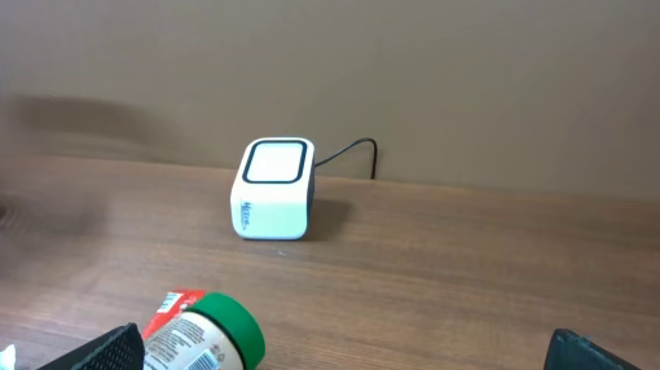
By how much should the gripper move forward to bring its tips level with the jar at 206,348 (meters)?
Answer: ~0.128 m
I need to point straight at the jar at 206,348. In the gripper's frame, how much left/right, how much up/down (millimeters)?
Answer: 88 mm left, then 128 mm down
